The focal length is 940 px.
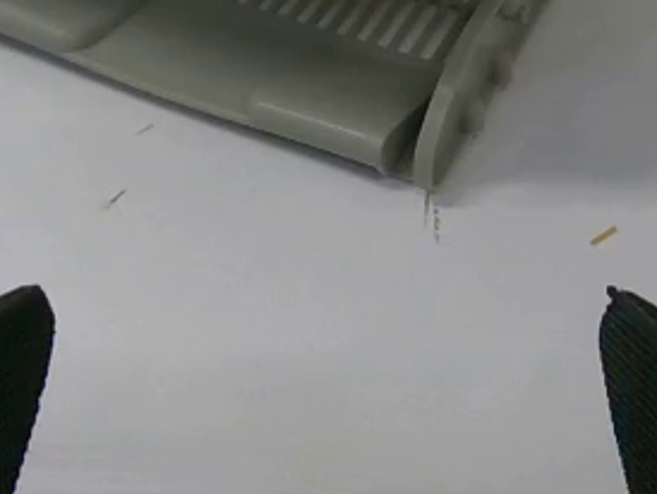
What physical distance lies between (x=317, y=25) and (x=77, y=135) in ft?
0.360

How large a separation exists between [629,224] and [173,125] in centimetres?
18.1

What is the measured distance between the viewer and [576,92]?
383 mm

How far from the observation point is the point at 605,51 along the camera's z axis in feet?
1.302

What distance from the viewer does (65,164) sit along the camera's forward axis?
14.54 inches

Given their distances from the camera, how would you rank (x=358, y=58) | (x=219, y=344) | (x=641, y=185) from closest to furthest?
(x=219, y=344) < (x=641, y=185) < (x=358, y=58)

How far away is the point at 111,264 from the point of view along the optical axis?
33.9cm

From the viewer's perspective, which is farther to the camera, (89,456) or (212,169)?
(212,169)

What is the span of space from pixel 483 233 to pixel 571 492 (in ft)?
0.325

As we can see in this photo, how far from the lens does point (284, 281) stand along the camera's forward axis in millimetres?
331

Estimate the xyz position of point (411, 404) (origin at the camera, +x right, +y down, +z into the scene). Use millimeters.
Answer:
(26, 49, 300)

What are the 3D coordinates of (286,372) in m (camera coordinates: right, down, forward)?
(-0.013, 0.040, 0.309)

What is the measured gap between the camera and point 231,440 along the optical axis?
0.971ft

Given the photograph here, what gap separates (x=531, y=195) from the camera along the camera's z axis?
35.0 centimetres

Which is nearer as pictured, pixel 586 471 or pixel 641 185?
pixel 586 471

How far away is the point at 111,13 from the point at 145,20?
0.050 ft

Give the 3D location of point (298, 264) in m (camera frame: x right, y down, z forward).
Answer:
(-0.010, 0.006, 0.335)

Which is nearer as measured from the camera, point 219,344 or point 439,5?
point 219,344

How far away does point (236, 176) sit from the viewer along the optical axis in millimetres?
362

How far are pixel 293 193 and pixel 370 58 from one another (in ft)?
0.225

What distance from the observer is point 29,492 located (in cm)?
28.9

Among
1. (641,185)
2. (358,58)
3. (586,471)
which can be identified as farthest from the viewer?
(358,58)

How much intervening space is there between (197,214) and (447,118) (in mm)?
98
